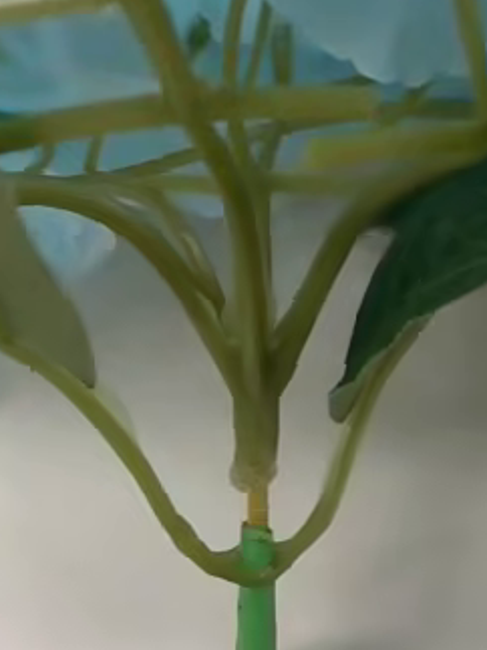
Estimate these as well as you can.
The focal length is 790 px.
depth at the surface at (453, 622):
13cm
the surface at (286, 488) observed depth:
13cm
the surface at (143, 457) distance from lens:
13cm
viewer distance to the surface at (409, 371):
13cm
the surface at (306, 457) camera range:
13cm
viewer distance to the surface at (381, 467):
13cm
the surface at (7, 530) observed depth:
13cm
